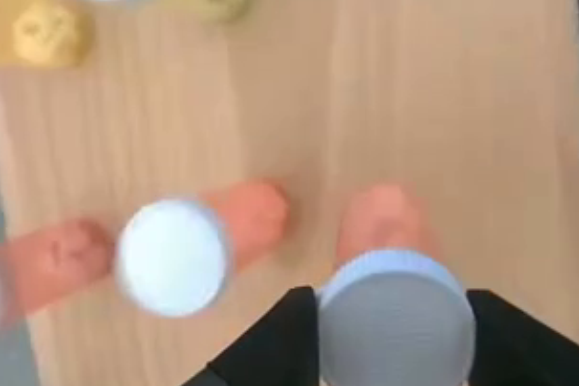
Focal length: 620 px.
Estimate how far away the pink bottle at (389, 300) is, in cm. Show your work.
Real span ≈ 2.2 cm
Opposite edges: (320, 300), (467, 300)
Apparent span = 467 - 320 = 147 px
Depth = focal length · real span / apparent span = 620 · 2.2 / 147 = 9.3 cm
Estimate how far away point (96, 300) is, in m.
0.20
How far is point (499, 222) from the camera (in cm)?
17.2
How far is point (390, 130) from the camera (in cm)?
17.5
